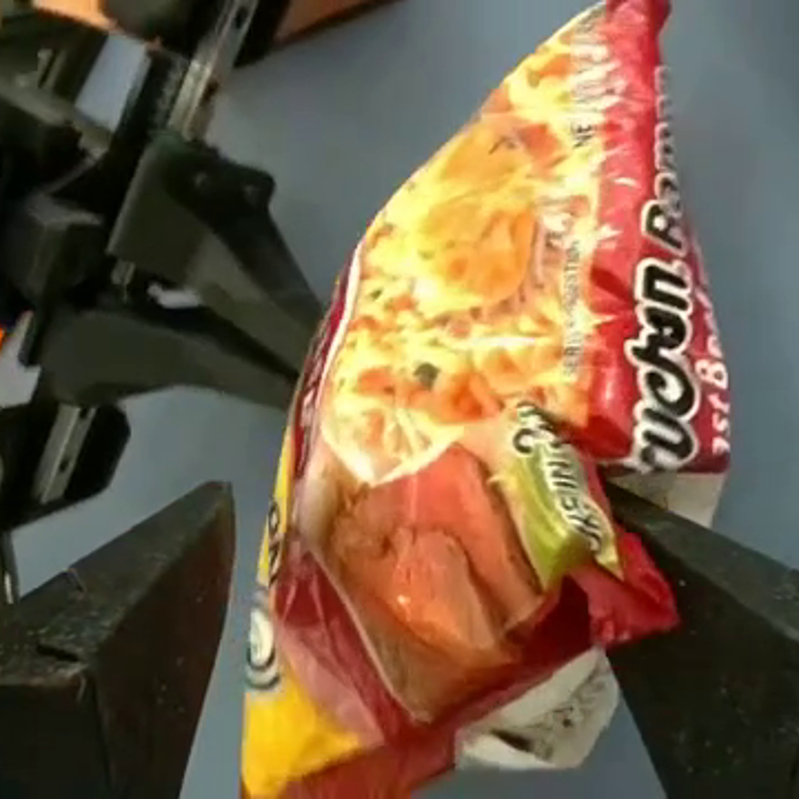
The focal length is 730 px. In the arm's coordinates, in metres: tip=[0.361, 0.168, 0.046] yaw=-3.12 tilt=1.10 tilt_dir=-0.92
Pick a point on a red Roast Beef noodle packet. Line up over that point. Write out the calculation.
Red Roast Beef noodle packet: pixel (491, 425)
Where the gripper would land: (421, 519)
Offset right in the image ≈ 0.018 m
Offset up in the image ≈ 0.008 m
Image right, in the arm's axes = (cos(yaw), sin(yaw)) = (cos(-3.12), sin(-3.12)) = (-1.000, -0.022)
Image up, in the arm's axes = (-sin(yaw), cos(yaw)) = (0.022, -1.000)
Move = offset right × image right + offset up × image up = 0.018 × (-1.000, -0.022) + 0.008 × (0.022, -1.000) = (-0.018, -0.008) m
Target = tip + move = (0.361, 0.168) + (-0.018, -0.008) = (0.343, 0.160) m
Distance to move = √((-0.018)² + (-0.008)²) = 0.01970 m
Lined up to begin with (within 0.02 m)? 0.01970 < 0.02, so yes
